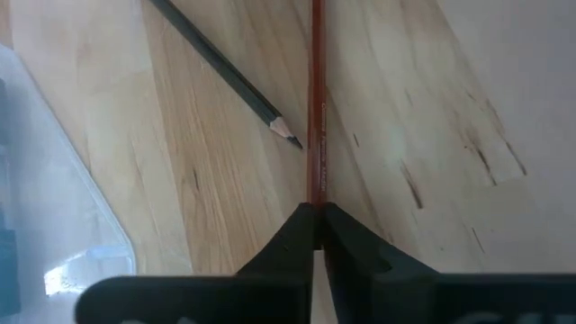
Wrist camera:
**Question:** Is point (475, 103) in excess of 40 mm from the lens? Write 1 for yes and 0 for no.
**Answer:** 1

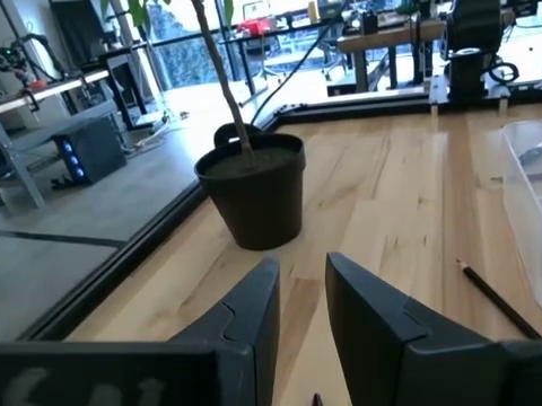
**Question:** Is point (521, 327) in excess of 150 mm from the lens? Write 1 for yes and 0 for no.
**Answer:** 1

